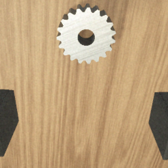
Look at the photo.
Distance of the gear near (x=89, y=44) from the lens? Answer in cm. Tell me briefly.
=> Depth: 16.6 centimeters.
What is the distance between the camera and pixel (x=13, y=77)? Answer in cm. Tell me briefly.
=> Looks like 20.4 centimeters.
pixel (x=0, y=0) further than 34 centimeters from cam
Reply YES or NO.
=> NO.
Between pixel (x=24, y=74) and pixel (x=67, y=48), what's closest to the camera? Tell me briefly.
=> Pretty sure it's pixel (x=67, y=48).
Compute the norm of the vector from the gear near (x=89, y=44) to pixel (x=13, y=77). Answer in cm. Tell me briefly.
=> About 9.2 centimeters, straight-line.
